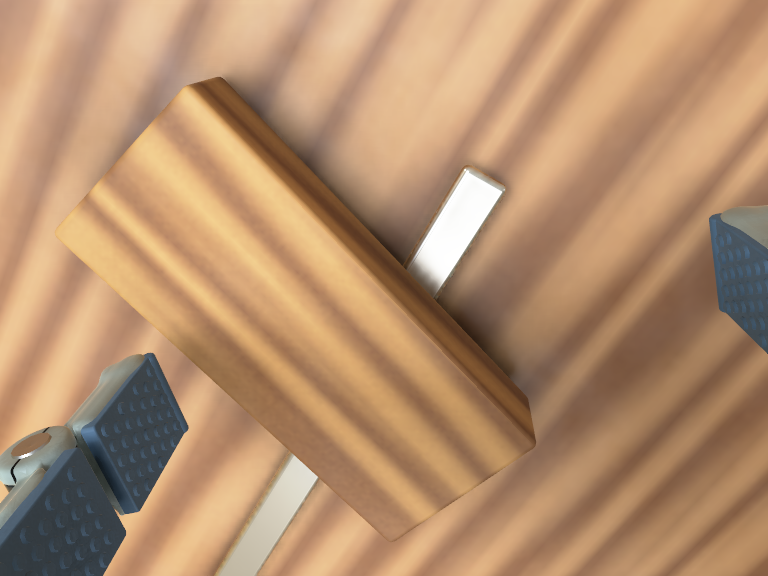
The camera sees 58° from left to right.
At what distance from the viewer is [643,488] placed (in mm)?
250

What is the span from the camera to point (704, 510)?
25.3 cm

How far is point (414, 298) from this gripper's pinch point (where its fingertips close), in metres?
0.030

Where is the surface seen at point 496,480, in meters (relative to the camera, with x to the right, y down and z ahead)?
(0.041, 0.070, 0.252)

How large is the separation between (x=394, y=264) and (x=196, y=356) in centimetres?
6.4

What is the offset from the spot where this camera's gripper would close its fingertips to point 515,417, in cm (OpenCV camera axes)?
(2.8, 2.8, 3.1)

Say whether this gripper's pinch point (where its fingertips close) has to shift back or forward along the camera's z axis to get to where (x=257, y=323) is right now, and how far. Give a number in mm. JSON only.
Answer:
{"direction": "forward", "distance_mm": 24}

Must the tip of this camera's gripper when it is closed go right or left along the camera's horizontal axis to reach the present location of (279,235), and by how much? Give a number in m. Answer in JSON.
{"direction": "left", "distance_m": 0.039}

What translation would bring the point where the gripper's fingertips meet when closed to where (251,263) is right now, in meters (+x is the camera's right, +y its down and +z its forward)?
(-0.047, -0.017, 0.017)

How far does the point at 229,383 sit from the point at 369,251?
0.057 m

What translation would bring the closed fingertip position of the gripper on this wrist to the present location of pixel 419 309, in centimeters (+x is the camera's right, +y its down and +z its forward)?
(0.0, -0.4, 2.7)

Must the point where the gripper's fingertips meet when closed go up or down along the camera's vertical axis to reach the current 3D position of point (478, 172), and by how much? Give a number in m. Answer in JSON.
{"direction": "up", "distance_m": 0.044}

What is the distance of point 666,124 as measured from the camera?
0.651 feet

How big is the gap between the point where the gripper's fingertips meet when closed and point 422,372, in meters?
0.028

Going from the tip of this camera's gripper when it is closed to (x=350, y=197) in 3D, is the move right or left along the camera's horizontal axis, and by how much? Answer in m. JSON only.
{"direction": "left", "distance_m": 0.021}

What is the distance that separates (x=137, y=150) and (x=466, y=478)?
133mm

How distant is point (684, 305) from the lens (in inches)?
8.68

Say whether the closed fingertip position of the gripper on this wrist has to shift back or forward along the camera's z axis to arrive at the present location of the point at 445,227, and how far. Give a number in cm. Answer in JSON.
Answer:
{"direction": "forward", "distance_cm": 3.7}

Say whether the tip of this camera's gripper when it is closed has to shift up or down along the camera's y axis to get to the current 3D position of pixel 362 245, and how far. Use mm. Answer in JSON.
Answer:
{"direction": "up", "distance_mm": 23}

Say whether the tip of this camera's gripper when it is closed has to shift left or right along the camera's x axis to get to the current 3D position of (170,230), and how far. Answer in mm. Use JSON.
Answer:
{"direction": "left", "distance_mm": 69}
